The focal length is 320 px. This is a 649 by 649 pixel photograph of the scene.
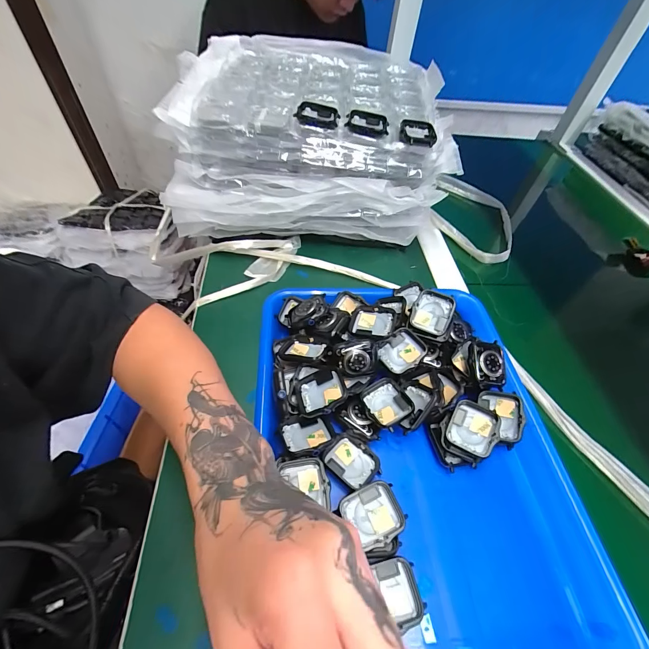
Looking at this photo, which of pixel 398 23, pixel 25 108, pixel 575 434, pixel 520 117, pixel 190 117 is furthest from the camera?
pixel 520 117

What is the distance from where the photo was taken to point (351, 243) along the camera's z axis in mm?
460

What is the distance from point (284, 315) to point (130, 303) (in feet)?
0.470

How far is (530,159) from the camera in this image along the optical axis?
826 mm

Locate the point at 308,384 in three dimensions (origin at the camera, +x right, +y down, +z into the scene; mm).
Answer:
(-15, 53, 290)

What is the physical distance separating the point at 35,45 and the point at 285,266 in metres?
1.060

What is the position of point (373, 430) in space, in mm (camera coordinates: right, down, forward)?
(43, 93, 283)

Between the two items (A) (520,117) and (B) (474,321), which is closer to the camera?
(B) (474,321)

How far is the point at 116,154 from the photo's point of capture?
47.59 inches

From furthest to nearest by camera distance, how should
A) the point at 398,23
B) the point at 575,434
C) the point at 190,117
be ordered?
the point at 398,23, the point at 190,117, the point at 575,434

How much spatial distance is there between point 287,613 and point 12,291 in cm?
27.0

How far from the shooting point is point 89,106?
1146mm

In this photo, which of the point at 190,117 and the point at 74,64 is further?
the point at 74,64

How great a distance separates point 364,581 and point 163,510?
0.172m

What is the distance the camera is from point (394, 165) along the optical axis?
1.220 feet

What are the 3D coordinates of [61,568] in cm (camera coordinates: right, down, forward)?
(-22.8, 21.2, 28.1)

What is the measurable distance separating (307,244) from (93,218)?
2.439 feet

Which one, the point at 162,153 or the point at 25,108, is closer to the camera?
the point at 25,108

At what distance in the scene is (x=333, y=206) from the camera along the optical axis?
16.20 inches

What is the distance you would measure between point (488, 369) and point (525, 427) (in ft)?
0.186

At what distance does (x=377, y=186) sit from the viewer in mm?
383

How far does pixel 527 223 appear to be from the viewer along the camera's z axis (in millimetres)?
1164

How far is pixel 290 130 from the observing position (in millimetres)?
363
